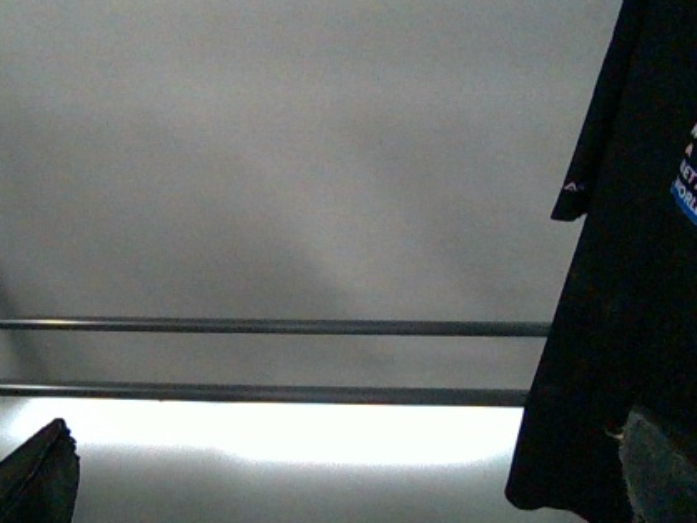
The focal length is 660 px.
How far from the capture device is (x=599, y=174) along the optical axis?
707mm

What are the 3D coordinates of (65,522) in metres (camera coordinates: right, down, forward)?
(-0.041, 0.038, 0.092)

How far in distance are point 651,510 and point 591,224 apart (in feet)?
2.19

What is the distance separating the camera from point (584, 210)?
73.3 centimetres

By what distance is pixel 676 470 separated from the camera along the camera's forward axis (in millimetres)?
90

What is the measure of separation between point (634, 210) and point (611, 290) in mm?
90

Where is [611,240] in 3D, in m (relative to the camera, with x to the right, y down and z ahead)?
(0.270, -0.021, 0.717)

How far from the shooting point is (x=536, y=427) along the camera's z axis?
0.82m

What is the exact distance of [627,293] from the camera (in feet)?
2.38

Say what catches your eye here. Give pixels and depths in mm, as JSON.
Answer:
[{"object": "black T-shirt", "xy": [692, 257], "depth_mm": 652}]

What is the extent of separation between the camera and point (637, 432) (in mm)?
100

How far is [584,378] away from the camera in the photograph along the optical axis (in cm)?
77.1

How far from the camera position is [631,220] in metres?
0.70
